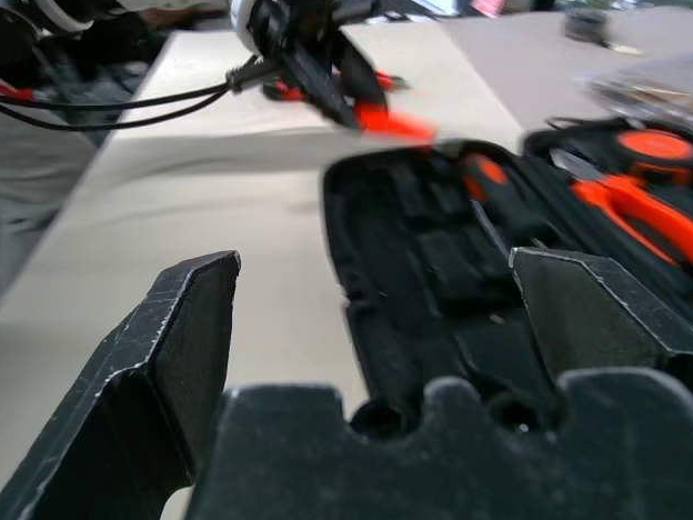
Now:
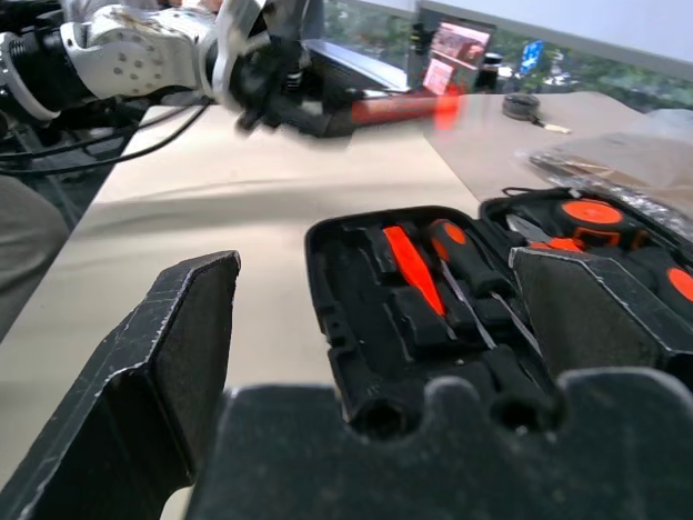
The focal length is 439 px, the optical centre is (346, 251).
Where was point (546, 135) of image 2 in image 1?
[614, 57]
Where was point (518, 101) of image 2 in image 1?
[582, 19]
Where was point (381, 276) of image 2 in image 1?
[406, 220]
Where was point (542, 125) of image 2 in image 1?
[610, 46]
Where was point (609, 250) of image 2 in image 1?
[674, 189]
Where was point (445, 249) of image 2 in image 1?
[480, 189]
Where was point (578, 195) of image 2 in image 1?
[640, 125]
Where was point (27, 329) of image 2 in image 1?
[56, 271]
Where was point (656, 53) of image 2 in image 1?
out of view
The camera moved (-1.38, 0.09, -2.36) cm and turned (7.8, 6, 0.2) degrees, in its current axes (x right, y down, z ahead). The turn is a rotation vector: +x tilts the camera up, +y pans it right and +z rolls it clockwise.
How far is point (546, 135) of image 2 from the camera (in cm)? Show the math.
Same point in image 1: (614, 57)
Lens distortion: small
With the camera's turn undone = (614, 57) rotated by (-7.8, -6, -0.2) degrees = (543, 132)
Shift in x = 543 - 546 = -3 px, too small to triangulate
Estimated depth ≈ 68.4 cm
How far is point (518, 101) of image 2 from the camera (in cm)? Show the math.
Same point in image 1: (582, 19)
Lens distortion: small
With the camera's turn undone = (582, 19) rotated by (-7.8, -6, -0.2) degrees = (514, 99)
Shift in x = 514 - 518 = -4 px, too small to triangulate
Estimated depth ≈ 72.8 cm
